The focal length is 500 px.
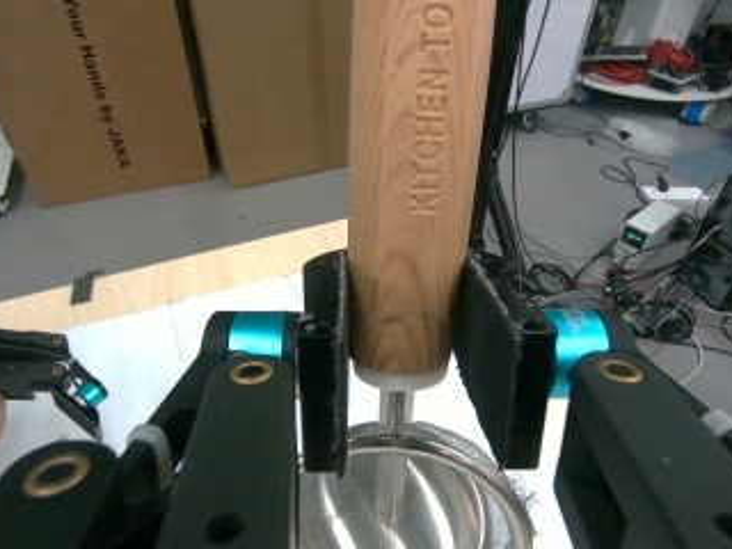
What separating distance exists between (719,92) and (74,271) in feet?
9.067

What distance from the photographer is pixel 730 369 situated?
126.4cm

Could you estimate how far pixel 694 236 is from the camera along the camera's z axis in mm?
1562

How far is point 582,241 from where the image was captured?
168.0cm

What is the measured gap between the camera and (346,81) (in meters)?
1.859

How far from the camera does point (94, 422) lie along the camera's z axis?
0.942ft

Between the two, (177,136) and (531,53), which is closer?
(177,136)

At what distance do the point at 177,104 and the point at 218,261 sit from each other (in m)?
1.416

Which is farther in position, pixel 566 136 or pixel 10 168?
pixel 566 136

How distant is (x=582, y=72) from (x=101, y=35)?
209.1 centimetres

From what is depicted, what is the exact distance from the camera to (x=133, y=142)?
1798 millimetres

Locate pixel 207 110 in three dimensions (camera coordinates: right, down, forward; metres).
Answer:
(-0.626, -0.643, 1.933)

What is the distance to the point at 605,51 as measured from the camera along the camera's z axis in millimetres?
2410

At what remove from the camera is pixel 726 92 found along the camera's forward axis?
89.87 inches

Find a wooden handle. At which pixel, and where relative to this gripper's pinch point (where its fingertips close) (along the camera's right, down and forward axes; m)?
(417, 172), offset (0.003, -0.024, -0.025)

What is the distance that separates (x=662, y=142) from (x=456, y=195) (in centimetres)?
248.7

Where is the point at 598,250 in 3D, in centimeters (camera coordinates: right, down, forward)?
(75.8, -7.9, 164.5)

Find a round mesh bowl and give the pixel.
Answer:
[417,499]

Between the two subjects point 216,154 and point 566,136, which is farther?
point 566,136
